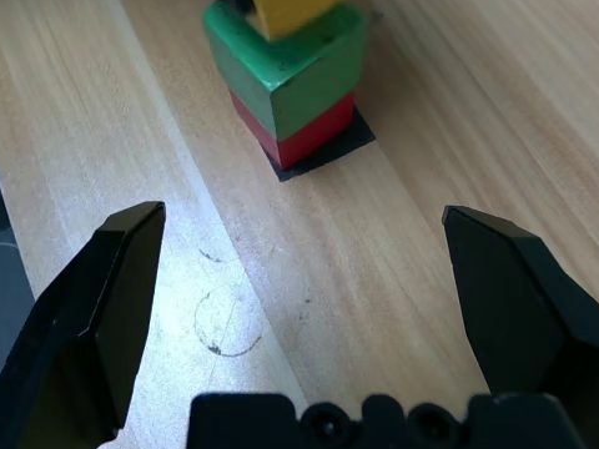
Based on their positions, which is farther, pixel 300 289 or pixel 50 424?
pixel 300 289

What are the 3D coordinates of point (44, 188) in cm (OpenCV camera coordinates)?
(-12.5, -1.7, 23.1)

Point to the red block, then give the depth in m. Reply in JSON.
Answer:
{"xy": [300, 132], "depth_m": 0.205}

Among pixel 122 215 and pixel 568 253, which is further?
pixel 568 253

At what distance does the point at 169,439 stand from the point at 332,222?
11.3cm

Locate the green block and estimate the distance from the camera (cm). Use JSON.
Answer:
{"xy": [290, 65], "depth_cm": 15.7}

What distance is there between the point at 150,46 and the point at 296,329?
0.17 meters

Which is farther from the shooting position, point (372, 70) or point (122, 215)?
point (372, 70)

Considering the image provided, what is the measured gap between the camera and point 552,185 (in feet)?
0.74

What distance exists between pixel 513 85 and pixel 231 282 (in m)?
0.16

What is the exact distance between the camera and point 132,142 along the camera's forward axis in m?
0.24

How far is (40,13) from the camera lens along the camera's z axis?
10.33 inches

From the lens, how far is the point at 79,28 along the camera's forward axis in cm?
25.8

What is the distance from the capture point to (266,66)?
157mm

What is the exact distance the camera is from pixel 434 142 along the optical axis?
23.4 cm

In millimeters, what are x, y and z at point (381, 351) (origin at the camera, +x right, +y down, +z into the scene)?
(33, 51, 206)

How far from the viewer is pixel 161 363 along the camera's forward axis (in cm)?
20.8

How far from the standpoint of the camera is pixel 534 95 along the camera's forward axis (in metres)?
0.24

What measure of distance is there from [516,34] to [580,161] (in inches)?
2.88
